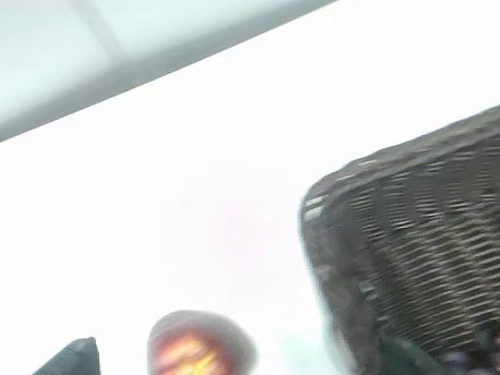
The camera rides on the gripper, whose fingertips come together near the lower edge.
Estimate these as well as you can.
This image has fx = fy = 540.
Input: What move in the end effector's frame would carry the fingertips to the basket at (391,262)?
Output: right: 10.5 centimetres, down: 7.3 centimetres, forward: 22.5 centimetres
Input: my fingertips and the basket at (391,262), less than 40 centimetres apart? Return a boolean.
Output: true
